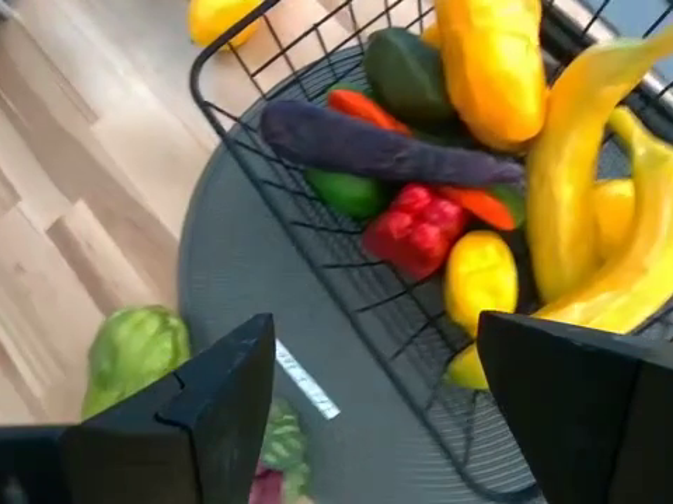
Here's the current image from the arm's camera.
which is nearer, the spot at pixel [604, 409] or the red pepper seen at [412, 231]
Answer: The closer one is the spot at pixel [604, 409].
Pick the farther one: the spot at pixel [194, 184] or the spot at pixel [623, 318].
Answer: That would be the spot at pixel [194, 184].
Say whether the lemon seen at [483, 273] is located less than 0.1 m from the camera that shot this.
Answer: no
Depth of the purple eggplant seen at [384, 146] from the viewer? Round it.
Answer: Its depth is about 0.27 m.
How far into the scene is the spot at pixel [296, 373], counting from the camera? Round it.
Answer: The camera is 0.34 m from the spot at pixel [296, 373].
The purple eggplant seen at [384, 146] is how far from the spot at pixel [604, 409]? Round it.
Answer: That's roughly 0.22 m.
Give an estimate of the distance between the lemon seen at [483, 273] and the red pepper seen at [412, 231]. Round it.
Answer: I'd say 0.06 m.
